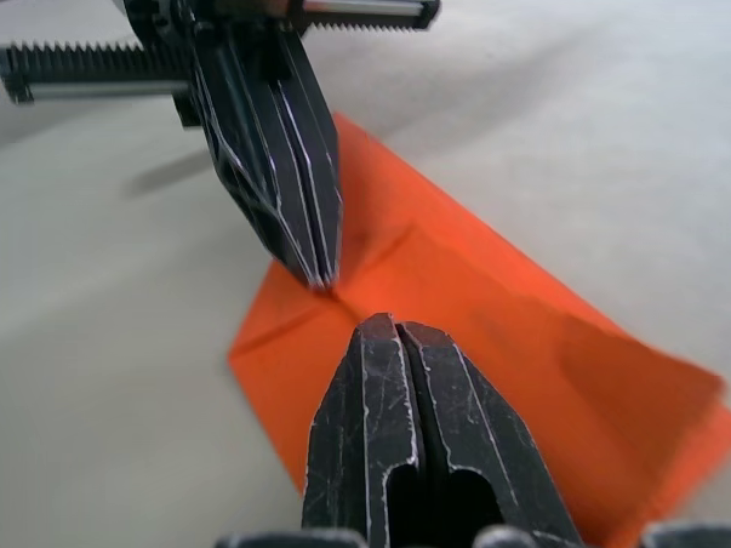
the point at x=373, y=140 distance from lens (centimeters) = 15.8
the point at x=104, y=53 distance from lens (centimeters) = 13.0
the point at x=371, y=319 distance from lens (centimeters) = 9.0
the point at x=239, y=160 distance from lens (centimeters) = 11.1
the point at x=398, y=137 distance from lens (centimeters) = 15.8
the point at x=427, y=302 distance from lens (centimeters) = 11.3
